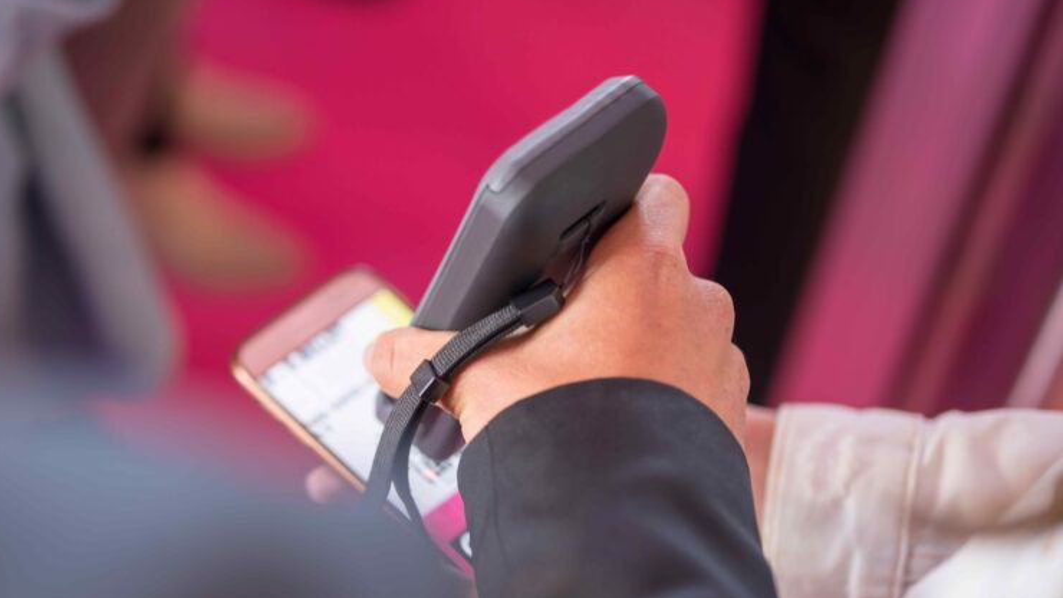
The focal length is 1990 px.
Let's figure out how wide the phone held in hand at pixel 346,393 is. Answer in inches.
Close to 2.7 inches.
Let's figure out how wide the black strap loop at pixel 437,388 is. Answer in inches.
Close to 0.5 inches.
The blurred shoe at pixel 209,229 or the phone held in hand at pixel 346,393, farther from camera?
It would be the blurred shoe.
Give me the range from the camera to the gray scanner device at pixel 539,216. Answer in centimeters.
That's 67.0 centimeters.
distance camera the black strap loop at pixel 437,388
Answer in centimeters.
69.2 centimeters or so.
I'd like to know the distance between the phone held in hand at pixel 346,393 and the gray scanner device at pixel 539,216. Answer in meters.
Estimated: 0.164 meters.
